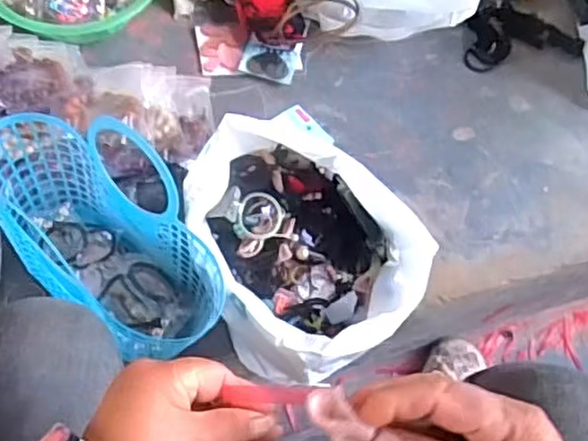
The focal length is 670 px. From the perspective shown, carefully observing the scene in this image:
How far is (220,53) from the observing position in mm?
935

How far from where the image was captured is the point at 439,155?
0.906 metres

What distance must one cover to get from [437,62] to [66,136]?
55.9 cm

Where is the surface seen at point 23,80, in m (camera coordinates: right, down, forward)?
(-0.309, -0.160, 0.752)

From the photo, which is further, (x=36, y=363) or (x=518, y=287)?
(x=518, y=287)

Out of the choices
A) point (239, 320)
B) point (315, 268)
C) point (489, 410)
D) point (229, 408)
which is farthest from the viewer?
point (315, 268)

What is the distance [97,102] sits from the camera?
2.571 feet

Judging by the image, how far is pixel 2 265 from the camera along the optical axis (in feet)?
2.426

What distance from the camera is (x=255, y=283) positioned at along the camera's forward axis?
73.1 cm

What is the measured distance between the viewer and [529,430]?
0.293 m

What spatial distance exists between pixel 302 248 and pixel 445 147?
29.4 centimetres

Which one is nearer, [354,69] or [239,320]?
[239,320]

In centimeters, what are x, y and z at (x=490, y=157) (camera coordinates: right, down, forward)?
(26.5, -8.5, 91.6)

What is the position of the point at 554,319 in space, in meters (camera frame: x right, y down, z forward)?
(0.390, 0.149, 1.023)

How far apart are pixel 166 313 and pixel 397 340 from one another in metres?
0.347

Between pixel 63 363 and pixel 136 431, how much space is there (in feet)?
0.585

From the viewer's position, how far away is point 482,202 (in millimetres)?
877

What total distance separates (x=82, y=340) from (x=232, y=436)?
0.636 ft

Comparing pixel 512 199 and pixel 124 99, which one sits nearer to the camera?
pixel 124 99

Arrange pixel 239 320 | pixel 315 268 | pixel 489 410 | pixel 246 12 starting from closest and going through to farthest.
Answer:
1. pixel 489 410
2. pixel 239 320
3. pixel 315 268
4. pixel 246 12

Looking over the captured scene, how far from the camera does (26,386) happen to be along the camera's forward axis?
1.491 feet

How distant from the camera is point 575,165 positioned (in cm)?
92.2

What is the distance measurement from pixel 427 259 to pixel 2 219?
1.402 feet
